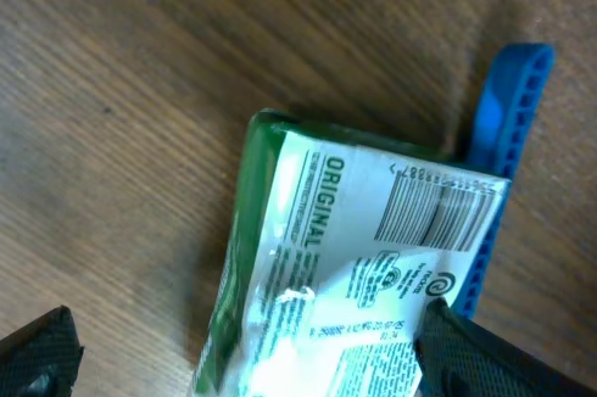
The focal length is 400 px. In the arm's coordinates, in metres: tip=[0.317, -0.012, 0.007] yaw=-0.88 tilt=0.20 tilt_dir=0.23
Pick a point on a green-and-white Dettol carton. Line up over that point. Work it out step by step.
Green-and-white Dettol carton: at (363, 217)
Going straight down, the gripper lands at: (248, 327)
Error right in the image ≈ 0.020 m
Error up in the image ≈ 0.032 m
Image right, in the arm's axes = (cos(yaw), sin(yaw)) = (cos(-0.88), sin(-0.88)) = (0.637, -0.771)
Image up, in the arm's axes = (-sin(yaw), cos(yaw)) = (0.771, 0.637)
Move = error right × image right + error up × image up = 0.020 × (0.637, -0.771) + 0.032 × (0.771, 0.637) = (0.037, 0.005) m
Target = tip + move = (0.317, -0.012) + (0.037, 0.005) = (0.354, -0.007) m
Length of the move = √(0.037² + 0.005²) = 0.037 m
Lined up already (within 0.02 m)? 0.037 ≥ 0.02, so no
